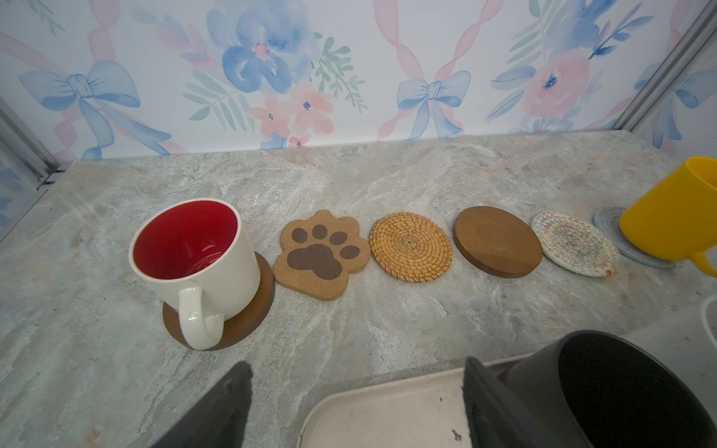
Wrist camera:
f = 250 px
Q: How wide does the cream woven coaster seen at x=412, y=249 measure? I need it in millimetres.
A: Somewhere near 107 mm.
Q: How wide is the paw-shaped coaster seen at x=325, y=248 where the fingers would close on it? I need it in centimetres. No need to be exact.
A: Approximately 11 cm.
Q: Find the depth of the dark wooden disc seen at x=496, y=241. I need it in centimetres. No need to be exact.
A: 33 cm or so.
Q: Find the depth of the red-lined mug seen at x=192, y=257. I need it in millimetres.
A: It's about 254 mm away.
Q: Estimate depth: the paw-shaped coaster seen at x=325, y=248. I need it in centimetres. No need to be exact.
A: 31 cm or so.
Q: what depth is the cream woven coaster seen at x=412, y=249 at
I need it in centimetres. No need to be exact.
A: The cream woven coaster seen at x=412, y=249 sits about 32 cm away.
